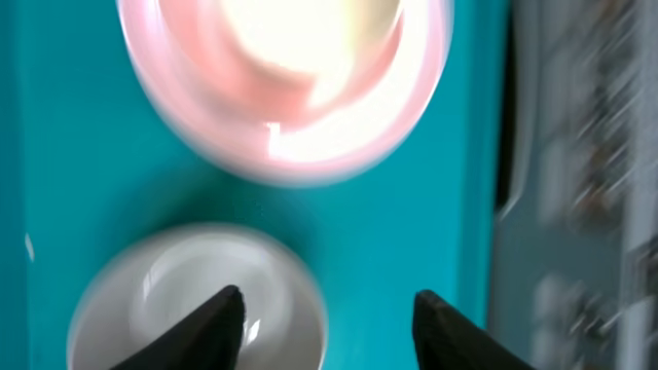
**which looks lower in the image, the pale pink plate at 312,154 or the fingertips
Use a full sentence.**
In the image, the fingertips appear lower than the pale pink plate at 312,154.

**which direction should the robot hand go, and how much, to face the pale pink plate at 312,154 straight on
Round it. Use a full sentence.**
The in-plane displacement between the gripper axis and the pale pink plate at 312,154 amounts to 1 cm left and 0 cm up.

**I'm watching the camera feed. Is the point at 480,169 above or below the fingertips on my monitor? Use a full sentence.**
In the photo, the point at 480,169 is above the fingertips.

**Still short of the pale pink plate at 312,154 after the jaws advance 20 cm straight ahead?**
no

